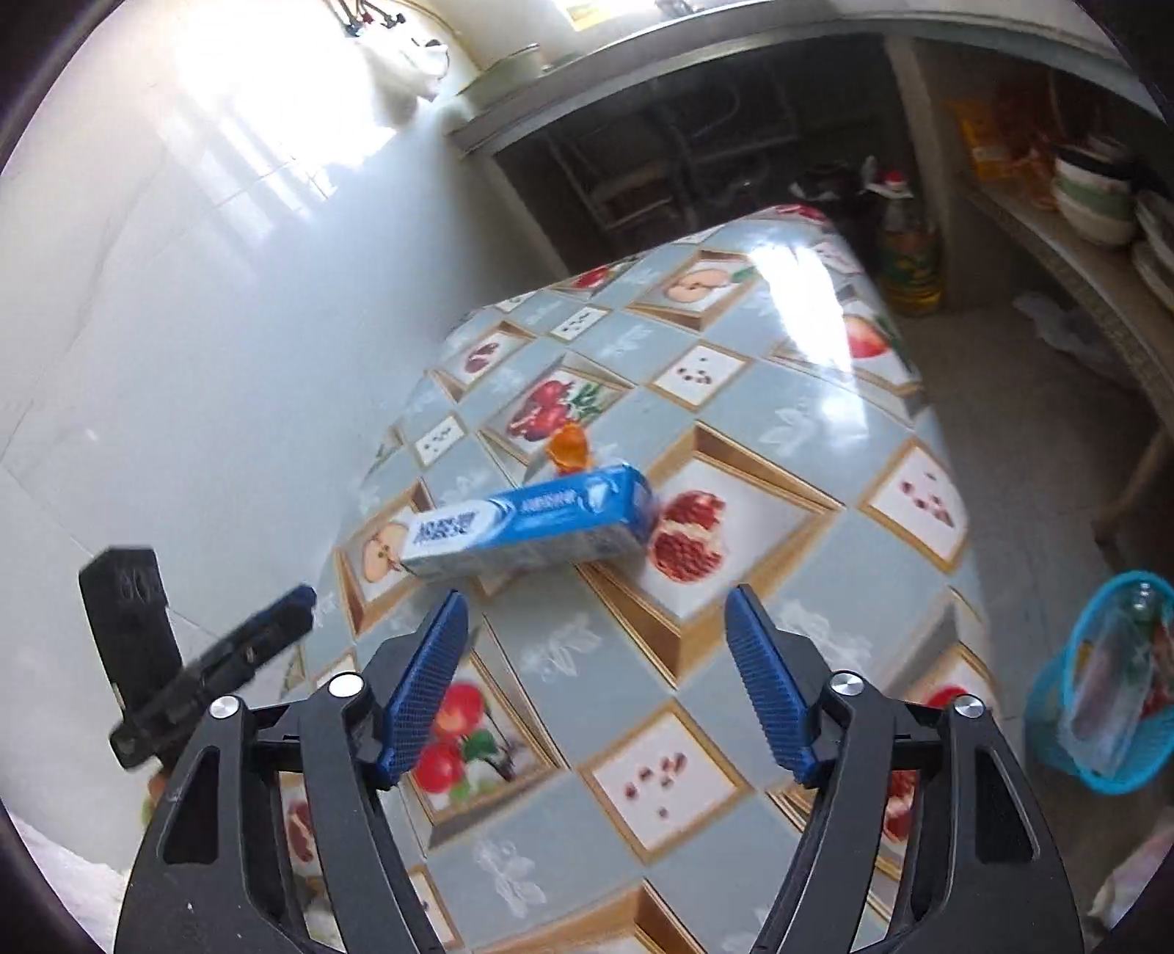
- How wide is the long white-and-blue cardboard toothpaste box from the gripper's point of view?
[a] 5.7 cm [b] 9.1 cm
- [a] 5.7 cm
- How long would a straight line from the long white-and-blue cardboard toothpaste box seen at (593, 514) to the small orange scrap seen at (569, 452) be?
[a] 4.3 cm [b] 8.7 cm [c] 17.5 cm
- [b] 8.7 cm
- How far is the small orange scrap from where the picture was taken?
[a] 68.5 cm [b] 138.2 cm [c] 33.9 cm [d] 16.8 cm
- [c] 33.9 cm
